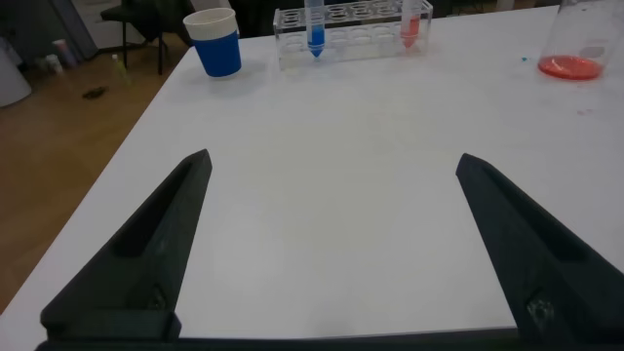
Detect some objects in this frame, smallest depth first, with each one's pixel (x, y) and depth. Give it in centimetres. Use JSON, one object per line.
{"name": "glass flask with red liquid", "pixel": [583, 35], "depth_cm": 36.9}
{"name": "blue and white paper cup", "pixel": [214, 34], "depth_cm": 44.9}
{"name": "tube with red liquid", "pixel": [410, 13], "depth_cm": 46.4}
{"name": "tube with blue liquid", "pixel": [316, 19], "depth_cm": 46.8}
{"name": "clear plastic tube rack", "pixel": [373, 28], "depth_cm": 58.5}
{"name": "plastic bottle", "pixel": [52, 60], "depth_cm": 248.6}
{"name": "plastic bottle", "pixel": [66, 55], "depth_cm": 253.0}

